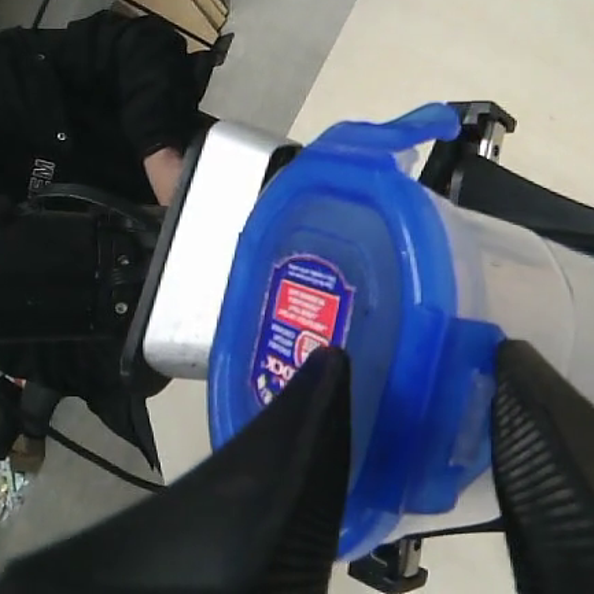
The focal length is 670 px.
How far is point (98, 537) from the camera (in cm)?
6.0
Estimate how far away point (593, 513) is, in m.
0.07
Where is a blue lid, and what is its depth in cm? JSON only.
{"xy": [342, 257], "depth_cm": 12.6}
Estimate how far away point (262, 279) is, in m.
0.15
